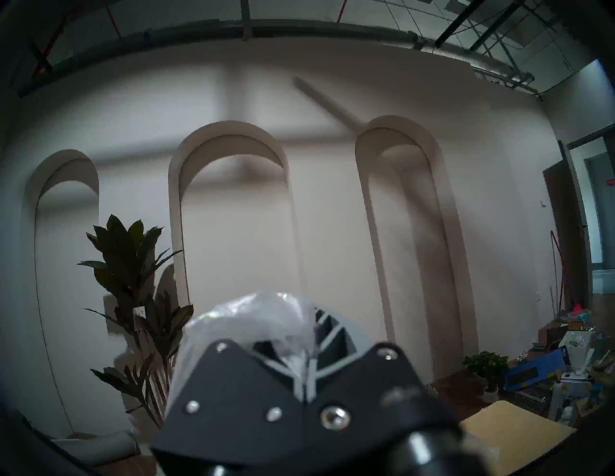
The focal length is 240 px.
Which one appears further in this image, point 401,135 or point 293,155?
point 401,135

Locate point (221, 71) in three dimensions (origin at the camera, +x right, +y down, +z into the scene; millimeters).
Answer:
(-617, -1246, 1591)

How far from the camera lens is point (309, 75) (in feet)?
5.57

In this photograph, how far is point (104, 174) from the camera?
1.36m

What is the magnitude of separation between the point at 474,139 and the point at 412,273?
4.435ft

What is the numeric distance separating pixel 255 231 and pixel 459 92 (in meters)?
2.29

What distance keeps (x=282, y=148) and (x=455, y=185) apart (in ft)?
4.57

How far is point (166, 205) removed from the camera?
1.41m

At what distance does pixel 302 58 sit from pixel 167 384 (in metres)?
2.48

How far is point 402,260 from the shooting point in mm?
1813

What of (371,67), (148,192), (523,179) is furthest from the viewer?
(523,179)

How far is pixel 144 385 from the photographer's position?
114.7cm

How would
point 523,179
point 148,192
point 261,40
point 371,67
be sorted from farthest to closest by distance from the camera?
point 523,179, point 371,67, point 261,40, point 148,192

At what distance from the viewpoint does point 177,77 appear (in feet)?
5.03

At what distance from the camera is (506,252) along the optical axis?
1.77m

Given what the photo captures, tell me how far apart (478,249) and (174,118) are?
2.47 meters

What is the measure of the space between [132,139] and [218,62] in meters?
0.87

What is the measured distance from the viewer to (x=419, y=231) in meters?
1.87

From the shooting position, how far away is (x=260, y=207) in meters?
1.70

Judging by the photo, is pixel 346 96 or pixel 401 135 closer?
pixel 346 96

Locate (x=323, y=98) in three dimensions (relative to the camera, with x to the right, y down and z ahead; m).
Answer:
(0.150, -1.053, 1.686)

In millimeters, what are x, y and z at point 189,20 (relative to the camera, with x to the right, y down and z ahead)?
(-1608, -3062, 2640)
